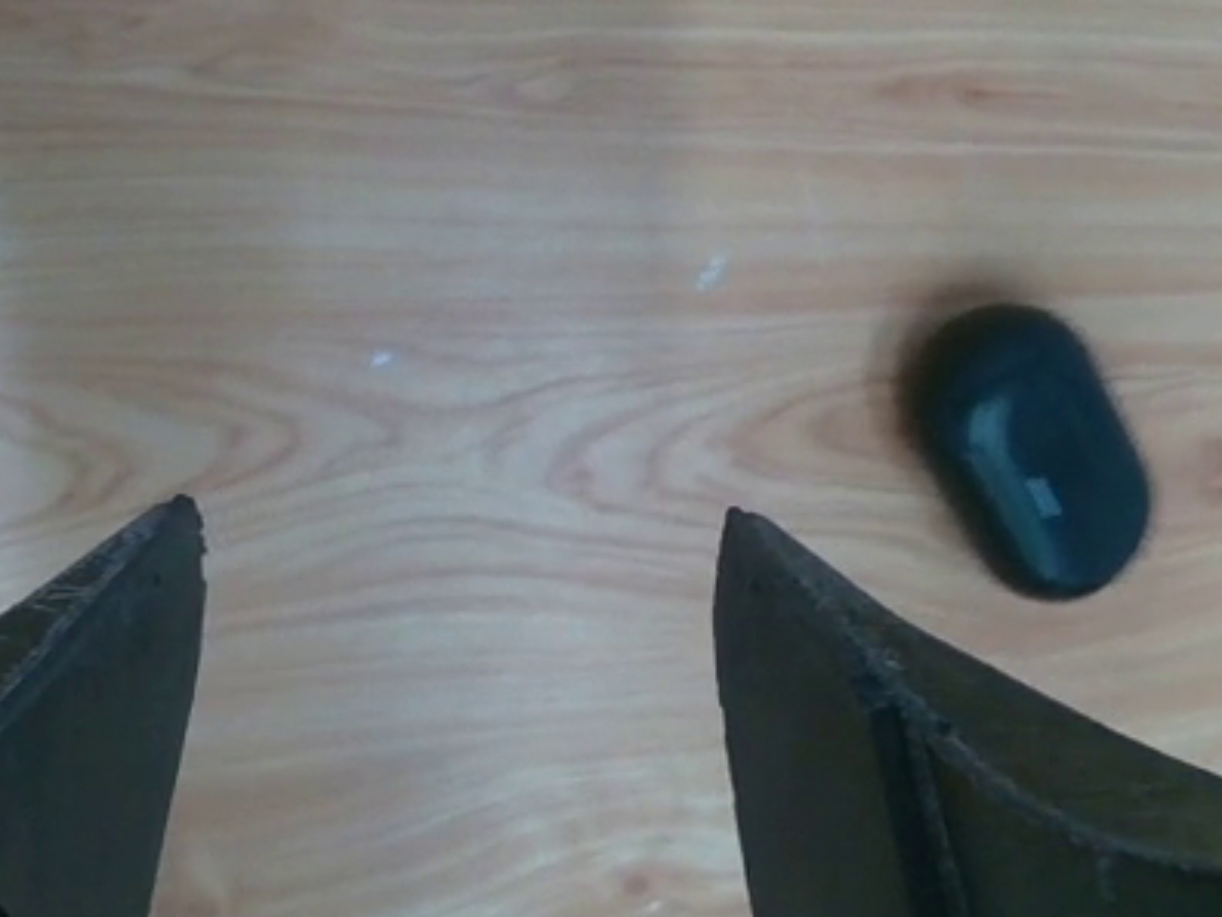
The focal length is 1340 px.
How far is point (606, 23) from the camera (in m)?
0.23
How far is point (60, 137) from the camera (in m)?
0.21
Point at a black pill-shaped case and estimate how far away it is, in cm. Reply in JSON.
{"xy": [1013, 409], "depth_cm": 25.0}
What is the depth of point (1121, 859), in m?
0.06
